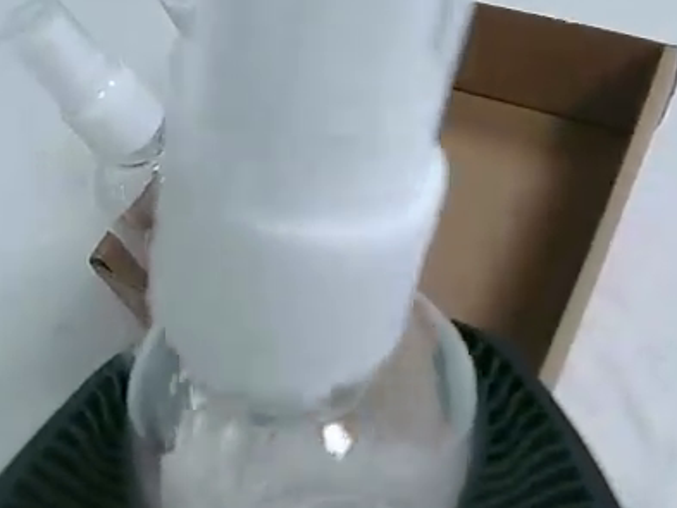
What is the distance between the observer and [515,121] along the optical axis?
324 mm

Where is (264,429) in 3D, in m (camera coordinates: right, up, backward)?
(-0.010, -0.023, -0.100)

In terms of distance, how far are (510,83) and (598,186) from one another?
0.180ft

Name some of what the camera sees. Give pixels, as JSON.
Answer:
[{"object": "clear plastic bottle", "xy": [304, 486]}]

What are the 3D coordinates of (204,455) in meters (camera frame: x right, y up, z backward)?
(-0.017, -0.026, -0.100)

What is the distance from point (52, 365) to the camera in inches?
11.63

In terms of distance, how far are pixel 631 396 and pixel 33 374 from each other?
8.53 inches

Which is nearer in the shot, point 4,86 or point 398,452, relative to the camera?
point 398,452

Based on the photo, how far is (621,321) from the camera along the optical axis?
0.278 m

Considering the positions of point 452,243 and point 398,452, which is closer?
point 398,452

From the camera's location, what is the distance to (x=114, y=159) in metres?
0.341

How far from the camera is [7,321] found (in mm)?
307

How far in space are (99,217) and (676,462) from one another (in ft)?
0.775

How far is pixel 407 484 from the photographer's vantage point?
0.333 feet

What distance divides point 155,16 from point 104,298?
15.5 centimetres

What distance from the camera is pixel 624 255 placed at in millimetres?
290

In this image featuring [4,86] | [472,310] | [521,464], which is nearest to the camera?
[521,464]

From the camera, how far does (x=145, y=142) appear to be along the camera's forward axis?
0.344m
